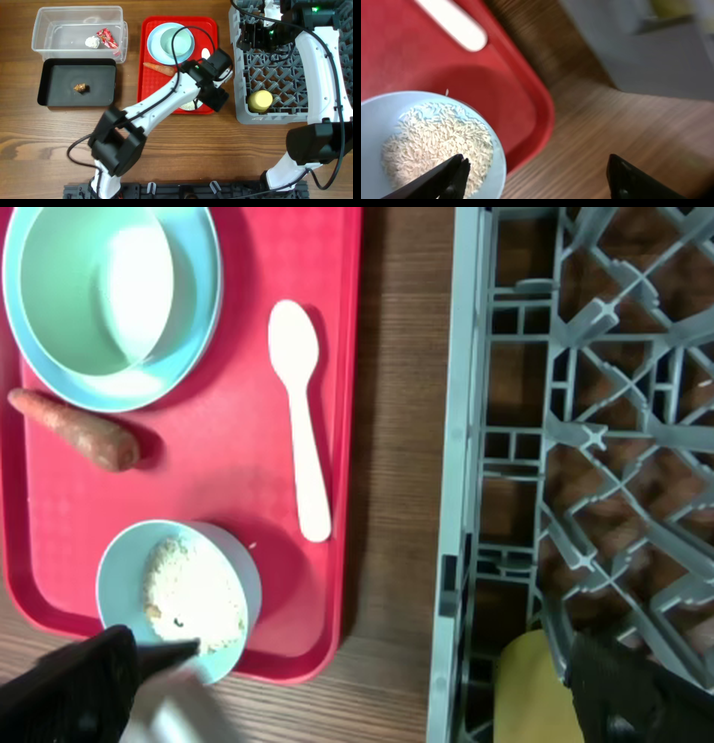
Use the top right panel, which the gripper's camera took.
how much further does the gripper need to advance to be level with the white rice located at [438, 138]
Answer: In the gripper's forward direction, the gap from the tips to the white rice located at [438, 138] measures 5.1 centimeters.
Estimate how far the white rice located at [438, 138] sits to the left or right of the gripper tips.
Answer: Lining my fingers up with the white rice located at [438, 138] takes a sideways move of 8.4 centimeters left.
